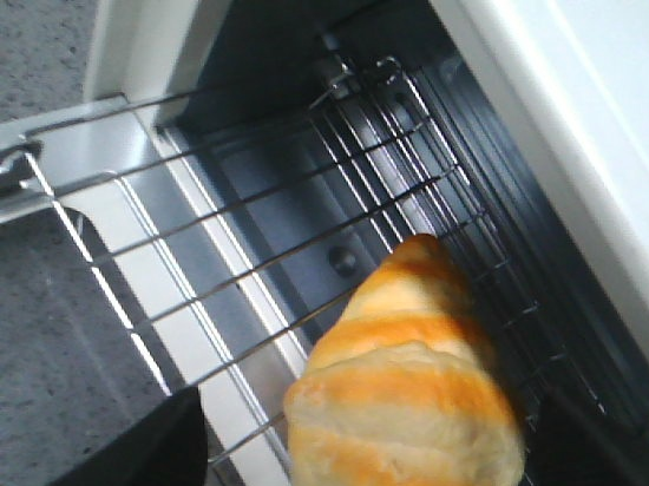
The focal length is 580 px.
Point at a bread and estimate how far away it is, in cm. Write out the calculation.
Position in the image: (405, 441)
Endpoints: (286, 417), (502, 395)
Size in the image = sqrt((502 - 286)^2 + (417 - 395)^2) = 217 px
True size ≈ 6.6 cm
Depth = focal length * true size / size in the image = 580 * 6.6 / 217 = 17.6 cm
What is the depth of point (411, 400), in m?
0.162
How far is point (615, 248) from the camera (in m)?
0.111
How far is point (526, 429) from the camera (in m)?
0.183
